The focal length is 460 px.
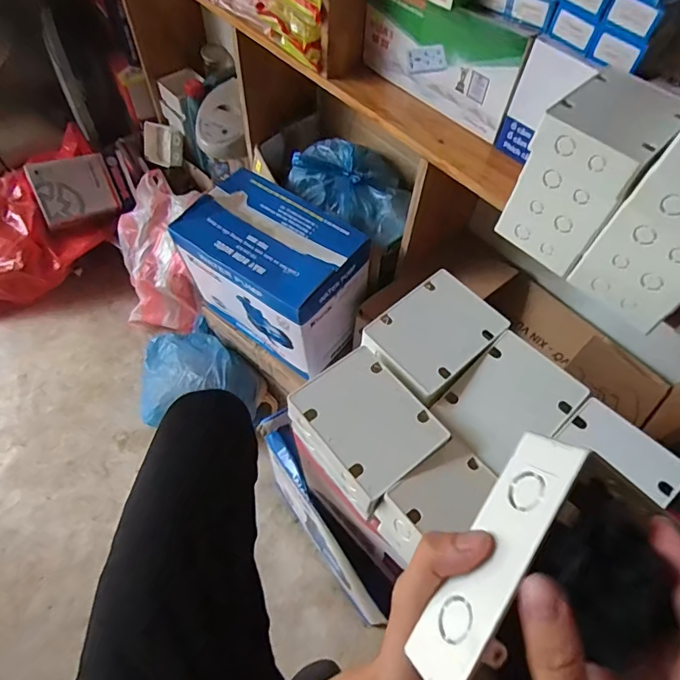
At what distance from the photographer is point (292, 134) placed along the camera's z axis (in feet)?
3.498

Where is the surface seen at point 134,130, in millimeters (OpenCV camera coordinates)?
(-636, -646, 1434)

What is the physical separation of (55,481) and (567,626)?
118.6 centimetres

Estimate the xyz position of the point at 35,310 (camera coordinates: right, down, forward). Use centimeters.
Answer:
(-88.5, -8.7, 135.3)

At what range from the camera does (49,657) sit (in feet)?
2.953

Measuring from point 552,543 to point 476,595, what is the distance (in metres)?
0.044

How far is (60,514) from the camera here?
103.1 cm

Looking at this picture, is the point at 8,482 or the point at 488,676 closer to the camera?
the point at 488,676

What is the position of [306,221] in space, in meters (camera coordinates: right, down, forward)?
(-0.060, -0.216, 0.845)

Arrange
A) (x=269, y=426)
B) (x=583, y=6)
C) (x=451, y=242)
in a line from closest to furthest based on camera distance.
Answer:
1. (x=583, y=6)
2. (x=269, y=426)
3. (x=451, y=242)

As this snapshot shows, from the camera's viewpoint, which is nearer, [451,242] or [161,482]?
[161,482]

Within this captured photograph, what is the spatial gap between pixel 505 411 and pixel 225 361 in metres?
0.708

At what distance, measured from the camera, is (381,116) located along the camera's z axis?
0.713 meters

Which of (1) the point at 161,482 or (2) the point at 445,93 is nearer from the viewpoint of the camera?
(1) the point at 161,482

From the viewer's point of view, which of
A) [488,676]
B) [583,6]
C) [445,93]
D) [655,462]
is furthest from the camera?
[445,93]

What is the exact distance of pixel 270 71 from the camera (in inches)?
38.09

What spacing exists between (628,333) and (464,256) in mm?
358

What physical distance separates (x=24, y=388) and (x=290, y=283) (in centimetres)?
88.8

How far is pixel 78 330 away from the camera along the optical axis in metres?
1.300

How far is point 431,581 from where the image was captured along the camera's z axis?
0.239 metres

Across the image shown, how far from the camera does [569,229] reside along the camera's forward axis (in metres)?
0.513

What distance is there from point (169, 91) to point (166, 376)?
0.886m

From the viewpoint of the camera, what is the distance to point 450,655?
0.702 feet
